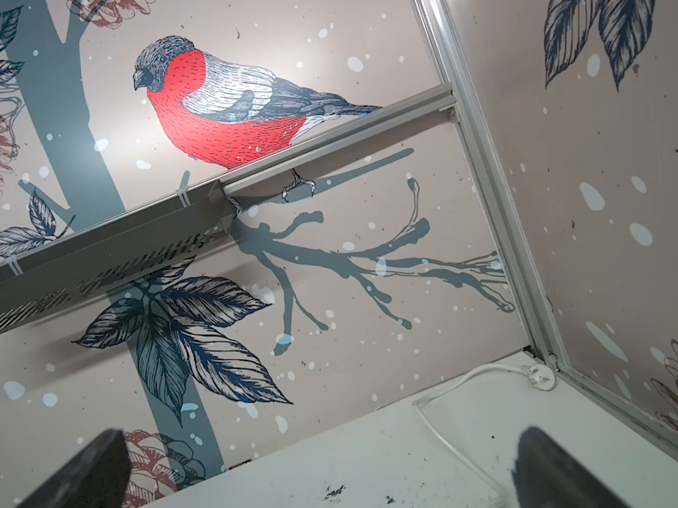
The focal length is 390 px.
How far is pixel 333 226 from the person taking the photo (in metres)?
0.66

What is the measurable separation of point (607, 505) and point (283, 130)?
0.63 meters

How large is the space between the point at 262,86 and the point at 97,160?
30.3 cm

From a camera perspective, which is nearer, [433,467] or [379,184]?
[433,467]

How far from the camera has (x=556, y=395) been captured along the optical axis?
53.3 centimetres

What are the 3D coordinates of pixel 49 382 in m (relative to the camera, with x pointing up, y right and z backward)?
(-0.203, -0.492, -0.657)

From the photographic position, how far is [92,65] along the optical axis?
2.024 feet

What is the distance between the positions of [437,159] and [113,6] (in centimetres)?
59.4

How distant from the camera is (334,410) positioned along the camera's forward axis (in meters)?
0.69

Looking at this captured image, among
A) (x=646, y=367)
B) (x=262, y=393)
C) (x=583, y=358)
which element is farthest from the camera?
(x=262, y=393)

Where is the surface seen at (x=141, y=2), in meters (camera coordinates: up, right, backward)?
(0.394, -0.331, -0.611)

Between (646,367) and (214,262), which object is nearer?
(646,367)

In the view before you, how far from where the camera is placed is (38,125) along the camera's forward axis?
0.62m

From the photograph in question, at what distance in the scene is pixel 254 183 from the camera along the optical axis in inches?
24.15

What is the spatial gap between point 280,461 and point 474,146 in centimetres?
55.3

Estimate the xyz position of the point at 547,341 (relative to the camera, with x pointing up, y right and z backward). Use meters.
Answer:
(-0.132, 0.340, -0.671)

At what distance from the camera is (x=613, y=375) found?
1.798 ft

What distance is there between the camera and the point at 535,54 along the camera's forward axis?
0.42 metres

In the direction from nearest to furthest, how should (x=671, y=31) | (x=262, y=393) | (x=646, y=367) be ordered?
(x=671, y=31)
(x=646, y=367)
(x=262, y=393)

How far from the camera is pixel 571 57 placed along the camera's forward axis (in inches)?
14.46

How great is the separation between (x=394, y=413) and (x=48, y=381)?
578 mm

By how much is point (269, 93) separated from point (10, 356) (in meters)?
0.60

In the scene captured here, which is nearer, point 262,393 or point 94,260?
point 94,260
